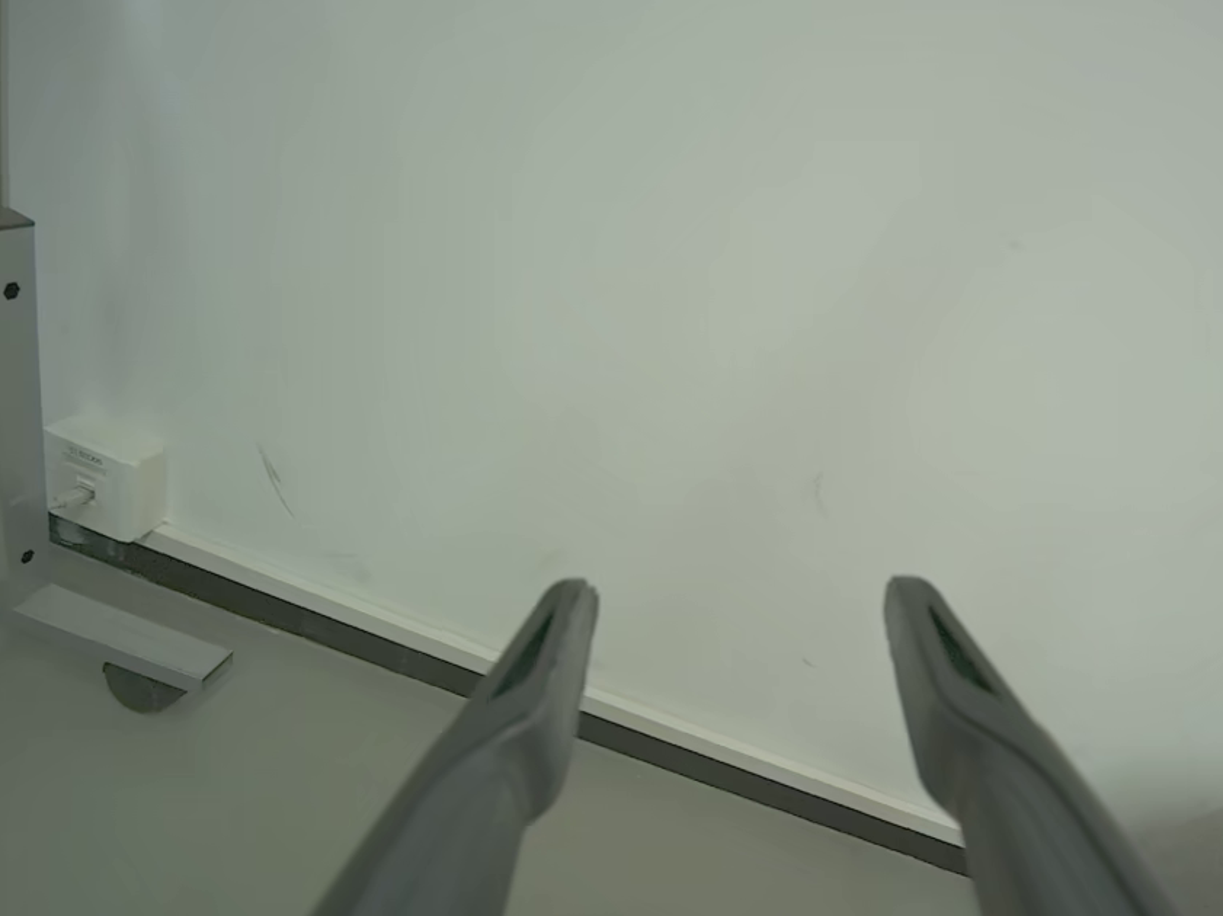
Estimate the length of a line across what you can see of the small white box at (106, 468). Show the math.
Physical size ~ 10.6 cm
Opposite edges: (106, 420), (106, 534)
Apparent size = 534 - 420 = 114 px
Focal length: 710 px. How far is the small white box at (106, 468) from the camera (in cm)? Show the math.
Depth = focal length * physical size / apparent size = 710 * 10.6 / 114 = 66.0 cm
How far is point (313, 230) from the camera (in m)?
0.560
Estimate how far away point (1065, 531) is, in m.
0.629
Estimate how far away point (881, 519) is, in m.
0.638
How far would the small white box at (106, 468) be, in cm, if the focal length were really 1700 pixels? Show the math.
Depth = focal length * physical size / apparent size = 1700 * 10.6 / 114 = 158.1 cm
